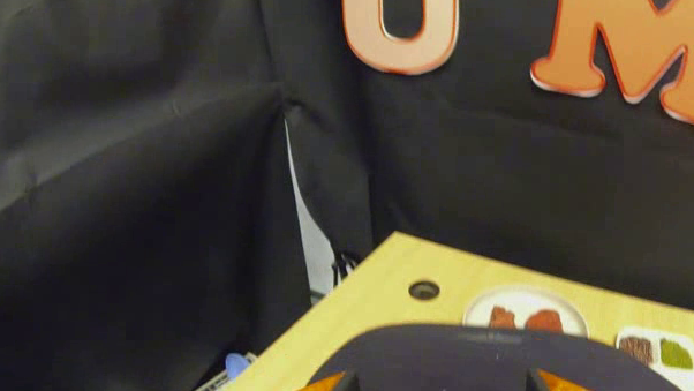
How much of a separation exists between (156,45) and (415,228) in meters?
0.771

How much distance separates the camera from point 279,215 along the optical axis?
1.117m

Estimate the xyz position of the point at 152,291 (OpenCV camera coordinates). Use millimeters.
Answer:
(-480, 237, 772)

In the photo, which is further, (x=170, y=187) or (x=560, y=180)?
(x=170, y=187)

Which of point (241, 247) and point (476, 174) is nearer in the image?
point (476, 174)

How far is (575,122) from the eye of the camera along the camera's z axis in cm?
50.0

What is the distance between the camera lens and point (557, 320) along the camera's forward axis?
468mm

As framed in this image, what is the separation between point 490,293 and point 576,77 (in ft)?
1.406

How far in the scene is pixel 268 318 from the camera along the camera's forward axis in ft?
3.780

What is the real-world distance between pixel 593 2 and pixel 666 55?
14.4 cm

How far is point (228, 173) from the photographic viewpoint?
2.974 ft

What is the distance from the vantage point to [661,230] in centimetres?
44.3

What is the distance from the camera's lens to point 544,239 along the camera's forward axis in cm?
62.7

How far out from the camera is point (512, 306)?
1.715 ft

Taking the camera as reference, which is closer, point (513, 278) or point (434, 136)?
point (513, 278)

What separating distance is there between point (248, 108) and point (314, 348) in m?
0.664

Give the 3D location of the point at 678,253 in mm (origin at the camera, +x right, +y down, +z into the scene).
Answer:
(546, 101, 425)

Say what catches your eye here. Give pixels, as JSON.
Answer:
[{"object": "black rice cooker", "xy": [439, 370]}]
